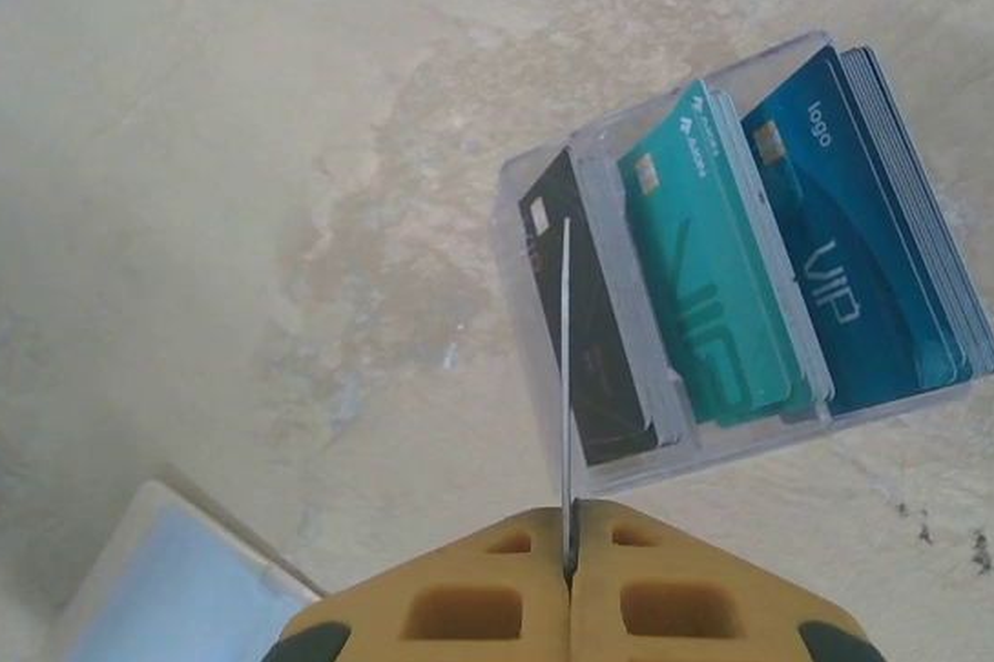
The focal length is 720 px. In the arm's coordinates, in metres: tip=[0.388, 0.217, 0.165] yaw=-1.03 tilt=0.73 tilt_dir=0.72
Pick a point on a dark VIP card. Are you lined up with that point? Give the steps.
Dark VIP card: pixel (613, 422)
Where the gripper would land if lowered straight down: (646, 492)
Offset right in the picture ≈ -0.006 m
Offset up in the picture ≈ 0.021 m
Picture right, in the arm's axes = (cos(yaw), sin(yaw)) = (cos(-1.03), sin(-1.03)) = (0.515, -0.857)
Picture up, in the arm's axes = (-sin(yaw), cos(yaw)) = (0.857, 0.515)
Move = offset right * picture right + offset up * picture up = -0.006 * (0.515, -0.857) + 0.021 * (0.857, 0.515) = (0.015, 0.016) m
Target = tip + move = (0.388, 0.217) + (0.015, 0.016) = (0.403, 0.233) m
Length of the move = sqrt(0.015^2 + 0.016^2) = 0.022 m
Lined up (within 0.02 m)? 0.022 >= 0.02, so no
